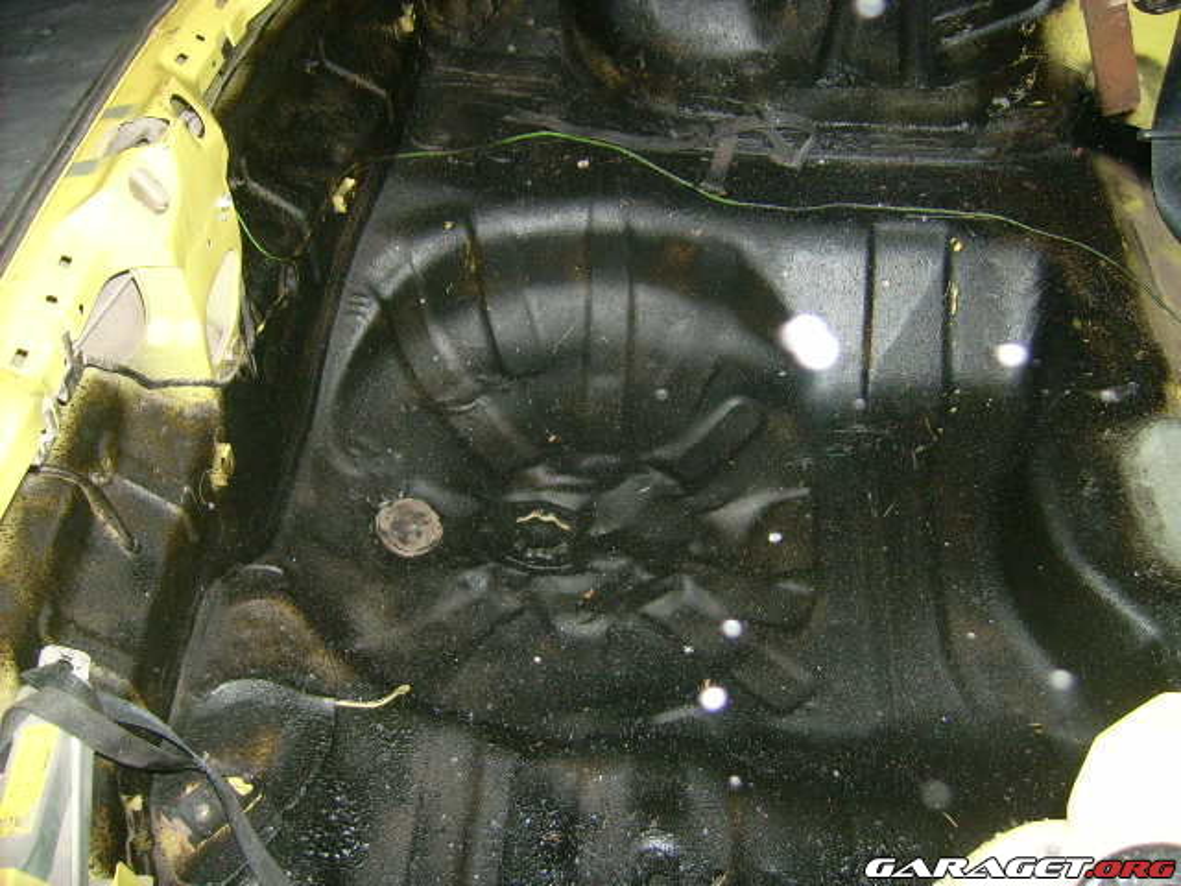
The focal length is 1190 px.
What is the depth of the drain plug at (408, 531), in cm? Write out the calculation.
Edge pixels: (374, 527), (443, 527)
Actual size ≈ 5.8 cm
Apparent size = 443 - 374 = 69 px
Depth = focal length * actual size / apparent size = 1190 * 5.8 / 69 = 100.0 cm
